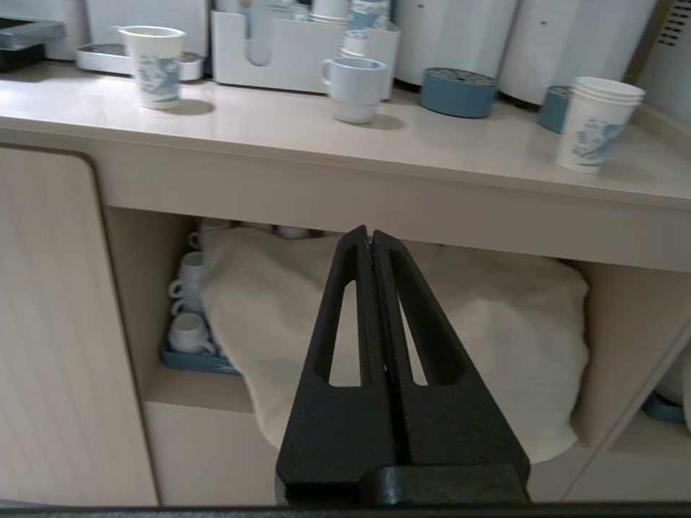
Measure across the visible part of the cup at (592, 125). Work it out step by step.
Actual span ≈ 6.7 cm
Opposite edges: (563, 118), (621, 132)
Span in the image = √((621 - 563)² + (132 - 118)²) = 60 px
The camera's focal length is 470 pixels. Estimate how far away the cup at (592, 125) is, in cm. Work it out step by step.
Depth = focal length · actual span / span in the image = 470 · 6.7 / 60 = 52.5 cm
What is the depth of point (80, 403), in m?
0.806
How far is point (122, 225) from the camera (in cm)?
65.6
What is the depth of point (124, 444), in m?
0.867
